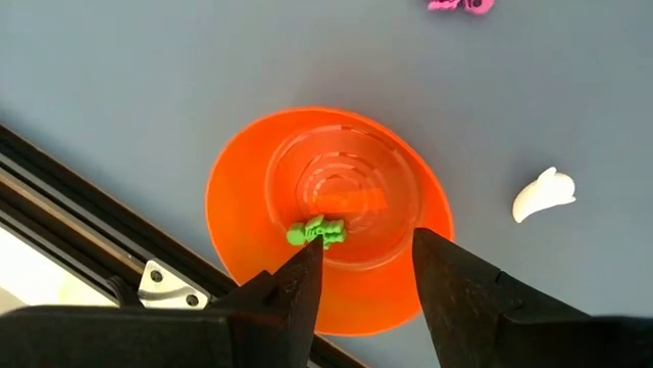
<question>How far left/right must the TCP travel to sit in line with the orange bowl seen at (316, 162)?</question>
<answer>With respect to the gripper tips, the lateral displacement of the orange bowl seen at (316, 162) is 18 millimetres left.</answer>
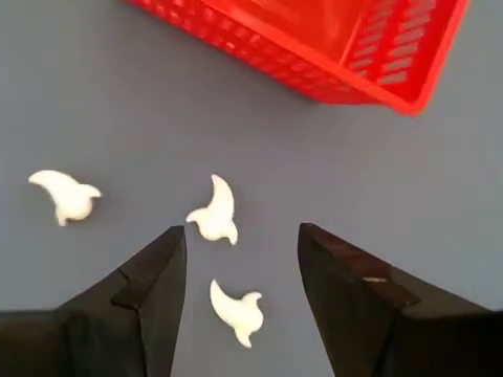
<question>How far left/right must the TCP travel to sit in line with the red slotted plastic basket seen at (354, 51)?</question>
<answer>With respect to the gripper tips, the lateral displacement of the red slotted plastic basket seen at (354, 51) is 67 millimetres right.</answer>
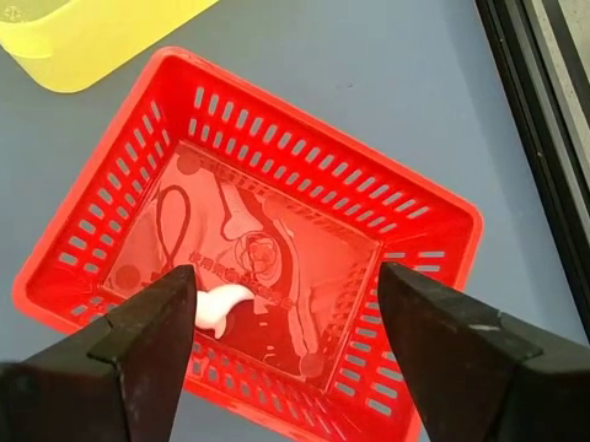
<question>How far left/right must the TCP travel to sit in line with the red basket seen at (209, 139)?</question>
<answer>With respect to the gripper tips, the lateral displacement of the red basket seen at (209, 139) is 30 millimetres left.</answer>
